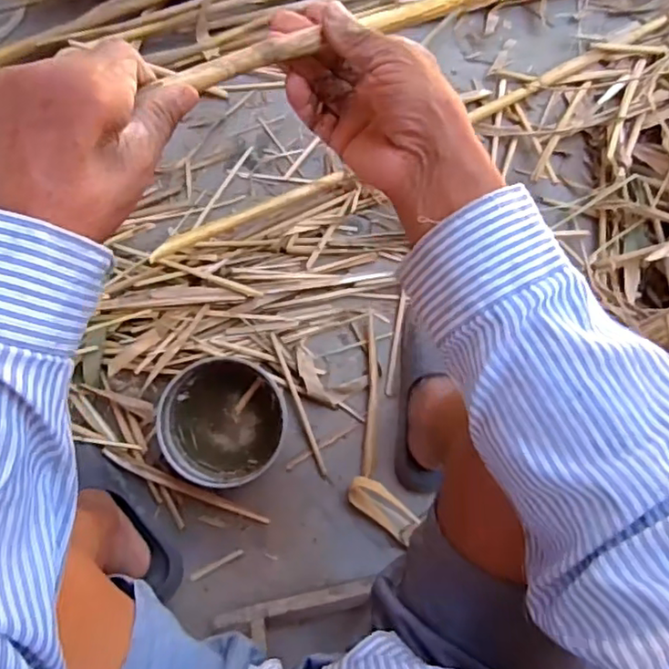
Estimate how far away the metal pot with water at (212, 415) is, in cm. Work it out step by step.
Opposite edges: (155, 421), (286, 421)
Real size ≈ 17.1 cm
Size in pixels = 286 - 155 = 131 px
Focal length ≈ 600 px
Depth = focal length · real size / size in pixels = 600 · 17.1 / 131 = 78.3 cm
